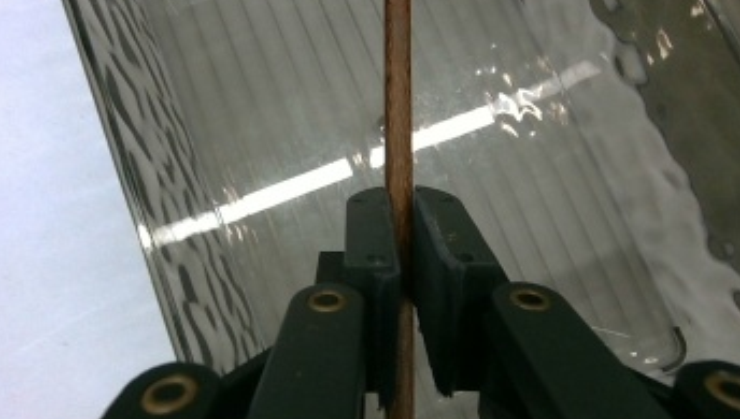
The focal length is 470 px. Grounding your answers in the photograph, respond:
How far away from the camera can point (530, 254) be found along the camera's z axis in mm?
183

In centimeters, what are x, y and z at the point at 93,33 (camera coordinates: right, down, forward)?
(-7.1, -4.5, 11.7)

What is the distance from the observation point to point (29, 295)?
173mm

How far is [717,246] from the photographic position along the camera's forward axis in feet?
0.48

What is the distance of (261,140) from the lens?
0.606 ft

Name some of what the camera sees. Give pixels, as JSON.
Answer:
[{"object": "chopstick", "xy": [399, 97]}]

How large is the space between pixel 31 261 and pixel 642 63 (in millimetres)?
226

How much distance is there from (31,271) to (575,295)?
208mm

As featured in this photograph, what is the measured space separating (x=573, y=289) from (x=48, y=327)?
199 mm

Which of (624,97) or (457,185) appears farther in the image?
(457,185)

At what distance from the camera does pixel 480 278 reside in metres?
0.07

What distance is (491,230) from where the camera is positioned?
0.18 m

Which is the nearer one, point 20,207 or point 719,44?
point 719,44

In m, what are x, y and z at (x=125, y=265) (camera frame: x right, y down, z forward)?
(-0.093, 0.021, 0.176)

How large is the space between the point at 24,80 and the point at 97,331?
10.7cm

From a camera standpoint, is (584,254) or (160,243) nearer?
(160,243)

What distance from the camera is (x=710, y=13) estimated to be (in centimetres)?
11.9

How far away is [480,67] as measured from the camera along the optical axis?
0.633ft
